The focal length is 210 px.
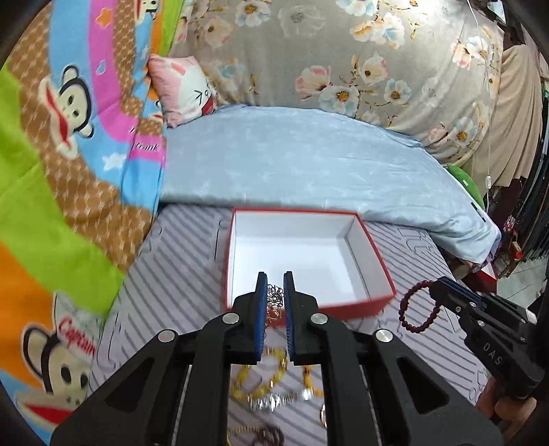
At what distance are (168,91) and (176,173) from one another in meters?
0.486

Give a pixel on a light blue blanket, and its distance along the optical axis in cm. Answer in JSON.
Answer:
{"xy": [309, 165], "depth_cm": 57.1}

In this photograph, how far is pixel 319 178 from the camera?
51.9 centimetres

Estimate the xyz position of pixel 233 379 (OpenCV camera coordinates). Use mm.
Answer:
(-50, 192, 203)

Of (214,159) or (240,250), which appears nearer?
(240,250)

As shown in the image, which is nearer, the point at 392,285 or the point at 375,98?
the point at 392,285

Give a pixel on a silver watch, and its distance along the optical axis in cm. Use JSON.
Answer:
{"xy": [275, 401], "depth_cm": 18.6}

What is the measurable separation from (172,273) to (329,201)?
1.125 ft

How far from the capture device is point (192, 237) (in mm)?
372

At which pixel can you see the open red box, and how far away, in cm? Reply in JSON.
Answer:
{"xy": [343, 309], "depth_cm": 24.1}

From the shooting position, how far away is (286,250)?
376 millimetres

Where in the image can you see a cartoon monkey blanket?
(69,172)

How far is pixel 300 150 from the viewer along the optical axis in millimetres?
646

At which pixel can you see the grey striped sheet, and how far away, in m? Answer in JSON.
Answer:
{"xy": [178, 274], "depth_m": 0.308}

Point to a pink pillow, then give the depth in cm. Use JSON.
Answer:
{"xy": [182, 89], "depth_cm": 68.3}

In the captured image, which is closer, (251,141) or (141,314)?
(141,314)

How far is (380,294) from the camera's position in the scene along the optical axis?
281mm

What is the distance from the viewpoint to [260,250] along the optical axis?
0.371 metres

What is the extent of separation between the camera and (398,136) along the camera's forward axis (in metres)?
1.004

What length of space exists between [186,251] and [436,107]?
136.3 centimetres

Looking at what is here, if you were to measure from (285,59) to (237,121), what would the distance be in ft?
1.383

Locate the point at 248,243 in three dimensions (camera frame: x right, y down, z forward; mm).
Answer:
(-47, 38, 379)

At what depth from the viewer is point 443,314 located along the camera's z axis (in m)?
0.278
